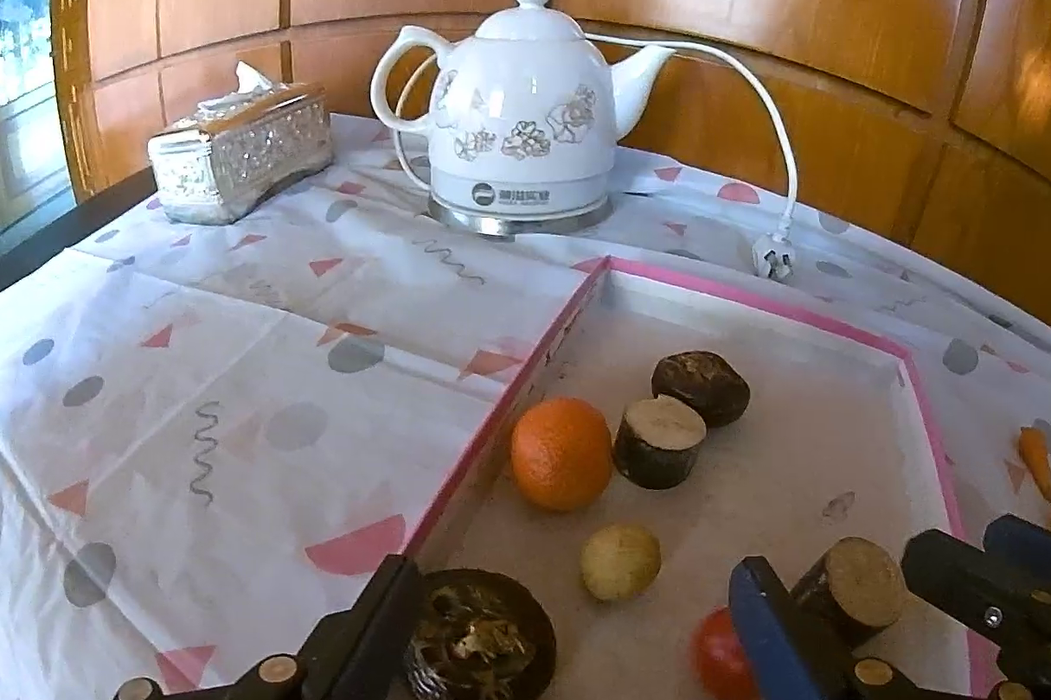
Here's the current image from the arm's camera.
Prompt: Which one is more in the foreground, the pink-rimmed tray or the small yellow fruit at (x=620, y=563)?
Response: The small yellow fruit.

Prompt: 6 cm: is the small yellow fruit at (x=620, y=563) wider than that?
Response: No.

Prompt: The white kettle and the silver tissue box: which one is nearer to the camera?
Response: The white kettle.

Prompt: The dark round fruit at (x=480, y=647) is how far from the camera? Roughly is fine.
Response: 13 cm.

